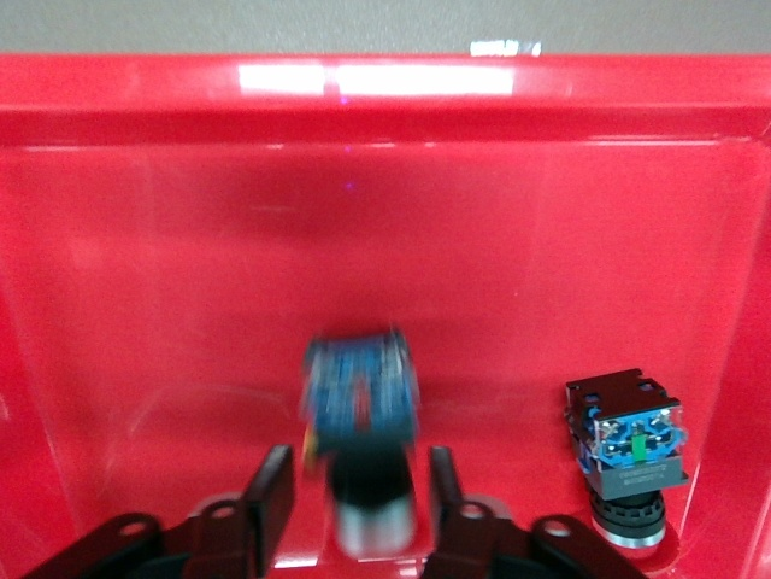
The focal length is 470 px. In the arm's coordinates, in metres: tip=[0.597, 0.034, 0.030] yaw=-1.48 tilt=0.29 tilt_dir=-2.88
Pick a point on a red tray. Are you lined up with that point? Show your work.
Red tray: at (552, 217)
Going straight down, the gripper lands at: (359, 471)
Gap right in the picture ≈ 0.076 m
Gap up in the picture ≈ 0.079 m
Picture right, in the arm's axes = (cos(yaw), sin(yaw)) = (cos(-1.48), sin(-1.48)) = (0.091, -0.996)
Picture up, in the arm's axes = (-sin(yaw), cos(yaw)) = (0.996, 0.091)
Move = gap right * picture right + gap up * picture up = 0.076 * (0.091, -0.996) + 0.079 * (0.996, 0.091) = (0.086, -0.069) m
New position = tip + move = (0.597, 0.034) + (0.086, -0.069) = (0.683, -0.035) m
Distance to move = sqrt(0.086^2 + (-0.069)^2) = 0.110 m
Lined up (within 0.02 m)? 0.110 >= 0.02, so no
